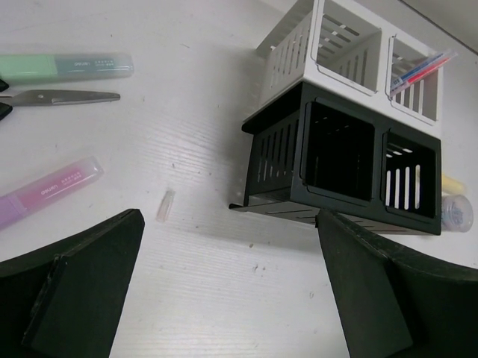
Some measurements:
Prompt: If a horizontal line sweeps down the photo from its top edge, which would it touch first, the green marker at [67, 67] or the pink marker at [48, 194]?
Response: the green marker

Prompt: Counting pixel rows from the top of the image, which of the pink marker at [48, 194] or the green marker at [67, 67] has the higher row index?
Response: the pink marker

